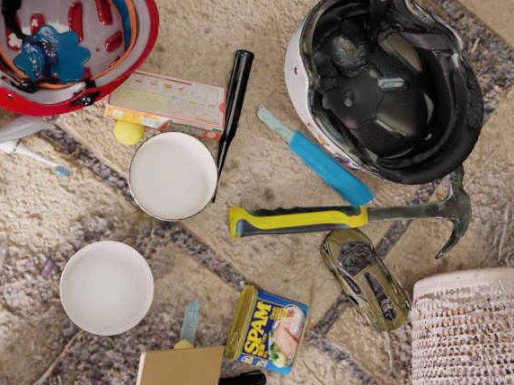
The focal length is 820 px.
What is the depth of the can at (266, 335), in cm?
109.3
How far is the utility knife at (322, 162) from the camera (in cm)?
113.5
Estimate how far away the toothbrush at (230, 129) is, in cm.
112.0
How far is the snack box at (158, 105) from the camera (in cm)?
109.0
